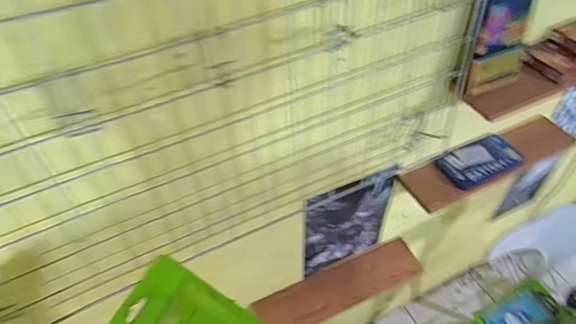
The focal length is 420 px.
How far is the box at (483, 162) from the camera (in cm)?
83.3
